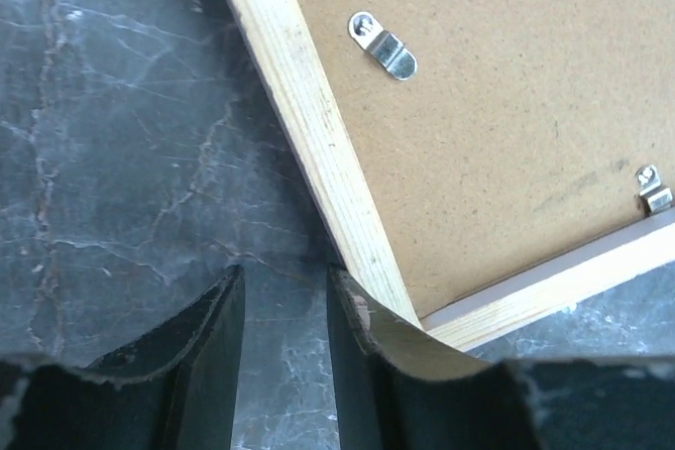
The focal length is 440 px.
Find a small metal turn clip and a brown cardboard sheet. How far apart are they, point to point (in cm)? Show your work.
Small metal turn clip: at (376, 40), depth ~ 12.9 cm
Brown cardboard sheet: at (555, 97), depth ~ 14.2 cm
Offset across the image ~ 6.3 cm
Depth offset = 14.2 - 12.9 = 1.3 cm
Distance = sqrt(offset across the image**2 + depth offset**2) = sqrt(6.3**2 + 1.3**2) = 6.4 cm
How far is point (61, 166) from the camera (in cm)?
13.4
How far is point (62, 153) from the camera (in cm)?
13.2
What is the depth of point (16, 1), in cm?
11.8
